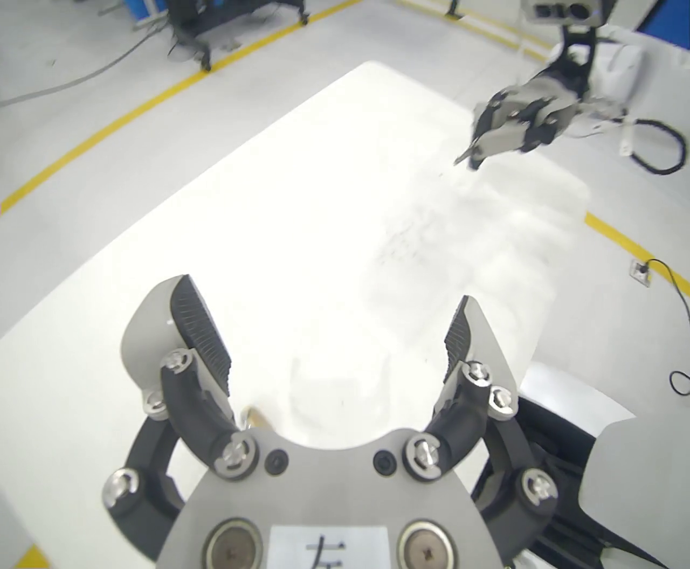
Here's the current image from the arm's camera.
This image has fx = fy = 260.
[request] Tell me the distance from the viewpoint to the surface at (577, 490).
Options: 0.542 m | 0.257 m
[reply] 0.542 m
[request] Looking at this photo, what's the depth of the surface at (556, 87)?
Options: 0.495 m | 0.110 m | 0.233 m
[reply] 0.233 m
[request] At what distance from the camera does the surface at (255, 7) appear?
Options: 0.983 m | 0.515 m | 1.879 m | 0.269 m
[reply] 1.879 m
